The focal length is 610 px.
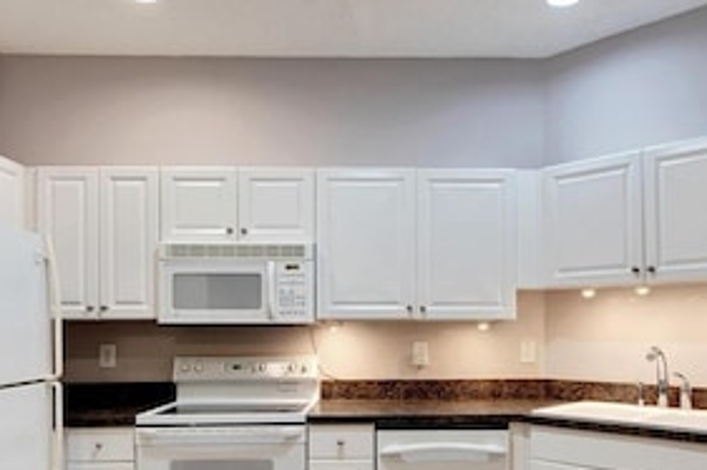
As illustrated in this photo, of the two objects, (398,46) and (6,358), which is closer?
(6,358)

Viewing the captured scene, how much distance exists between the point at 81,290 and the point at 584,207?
243 centimetres

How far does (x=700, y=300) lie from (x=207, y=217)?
7.76 ft

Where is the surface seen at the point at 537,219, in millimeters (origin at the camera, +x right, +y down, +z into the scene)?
(916, -55, 2981)

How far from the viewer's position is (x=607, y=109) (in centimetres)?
307

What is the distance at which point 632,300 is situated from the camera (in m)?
2.85

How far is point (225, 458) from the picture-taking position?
2611mm

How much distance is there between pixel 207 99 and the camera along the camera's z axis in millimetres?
3521

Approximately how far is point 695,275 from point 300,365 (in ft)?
6.37

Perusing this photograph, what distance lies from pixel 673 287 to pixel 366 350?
5.14ft

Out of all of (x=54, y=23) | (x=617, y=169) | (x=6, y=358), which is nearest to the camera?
(x=6, y=358)

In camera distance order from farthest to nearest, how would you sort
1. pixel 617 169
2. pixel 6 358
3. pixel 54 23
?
pixel 54 23 > pixel 617 169 > pixel 6 358

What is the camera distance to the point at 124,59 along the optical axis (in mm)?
3585

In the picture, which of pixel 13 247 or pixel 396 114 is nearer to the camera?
pixel 13 247

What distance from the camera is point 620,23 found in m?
2.97

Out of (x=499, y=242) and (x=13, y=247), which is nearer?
(x=13, y=247)

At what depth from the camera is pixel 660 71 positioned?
2.88 m

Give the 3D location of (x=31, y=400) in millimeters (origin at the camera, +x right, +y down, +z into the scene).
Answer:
(-1099, 595, 2185)

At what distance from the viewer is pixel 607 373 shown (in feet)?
9.47

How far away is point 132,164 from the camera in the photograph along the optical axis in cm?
346

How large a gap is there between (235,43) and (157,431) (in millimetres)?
1939

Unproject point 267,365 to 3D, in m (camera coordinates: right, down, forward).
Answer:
(-0.43, 0.71, 3.21)

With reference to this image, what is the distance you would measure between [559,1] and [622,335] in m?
1.55
